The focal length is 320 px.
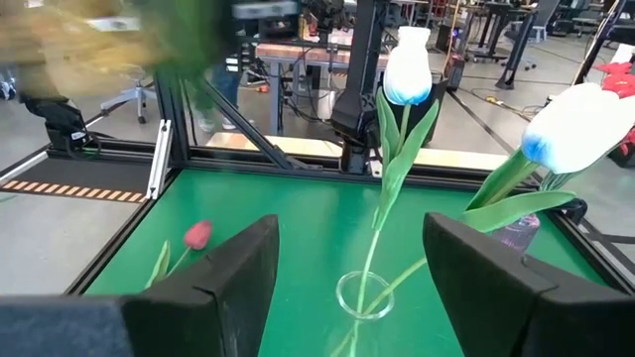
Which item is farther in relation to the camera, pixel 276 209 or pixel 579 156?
pixel 276 209

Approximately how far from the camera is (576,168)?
159mm

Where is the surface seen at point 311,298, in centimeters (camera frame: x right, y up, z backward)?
(-0.6, -15.9, -41.8)

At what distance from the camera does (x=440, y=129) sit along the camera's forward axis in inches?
119.79

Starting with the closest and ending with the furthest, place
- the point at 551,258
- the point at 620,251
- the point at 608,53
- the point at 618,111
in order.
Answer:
the point at 618,111, the point at 551,258, the point at 620,251, the point at 608,53

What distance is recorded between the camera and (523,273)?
6.4 centimetres

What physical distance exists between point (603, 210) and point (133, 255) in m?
2.699

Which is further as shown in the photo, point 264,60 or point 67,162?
point 264,60

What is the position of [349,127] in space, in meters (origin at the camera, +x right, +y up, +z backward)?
(0.063, 0.090, -0.589)

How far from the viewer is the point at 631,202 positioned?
218.5cm

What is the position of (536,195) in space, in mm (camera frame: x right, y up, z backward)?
(113, -10, -163)

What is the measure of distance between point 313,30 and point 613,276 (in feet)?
5.877

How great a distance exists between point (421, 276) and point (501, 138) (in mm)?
2947

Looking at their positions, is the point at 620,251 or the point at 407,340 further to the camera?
the point at 620,251

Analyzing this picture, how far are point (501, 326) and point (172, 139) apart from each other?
65.9cm

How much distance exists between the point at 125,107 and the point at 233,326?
3541 millimetres

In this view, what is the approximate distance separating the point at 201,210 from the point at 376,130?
34.4 centimetres

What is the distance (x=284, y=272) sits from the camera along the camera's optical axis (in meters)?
0.453

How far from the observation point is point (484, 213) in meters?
0.182

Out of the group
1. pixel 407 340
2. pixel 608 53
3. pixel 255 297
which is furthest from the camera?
pixel 608 53

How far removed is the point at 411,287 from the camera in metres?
0.444

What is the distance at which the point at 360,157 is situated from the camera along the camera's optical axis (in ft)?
2.093

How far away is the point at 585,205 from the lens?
0.593 meters
